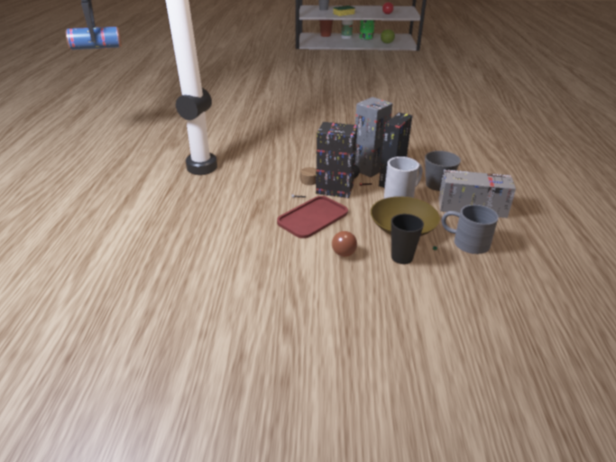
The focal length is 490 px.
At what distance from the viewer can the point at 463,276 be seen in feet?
3.376

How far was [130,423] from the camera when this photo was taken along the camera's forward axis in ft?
2.428

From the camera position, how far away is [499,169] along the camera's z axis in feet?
4.648

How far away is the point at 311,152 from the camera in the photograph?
1.498m

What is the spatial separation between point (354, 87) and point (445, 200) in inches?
37.05

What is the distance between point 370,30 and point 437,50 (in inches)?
14.62

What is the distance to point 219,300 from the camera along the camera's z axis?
95.9cm

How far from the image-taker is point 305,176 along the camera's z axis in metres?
1.318

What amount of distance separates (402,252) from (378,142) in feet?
1.319

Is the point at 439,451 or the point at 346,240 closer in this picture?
the point at 439,451

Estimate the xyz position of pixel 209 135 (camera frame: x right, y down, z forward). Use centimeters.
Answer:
(-32.3, -31.3, 159.0)

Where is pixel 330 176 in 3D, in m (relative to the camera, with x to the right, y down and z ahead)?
(0.058, -0.140, 1.252)

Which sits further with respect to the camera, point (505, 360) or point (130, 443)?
point (505, 360)

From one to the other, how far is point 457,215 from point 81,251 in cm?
84.5

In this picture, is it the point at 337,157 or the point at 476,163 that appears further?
the point at 476,163

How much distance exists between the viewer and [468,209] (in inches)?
43.73

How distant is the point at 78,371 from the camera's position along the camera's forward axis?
2.679ft
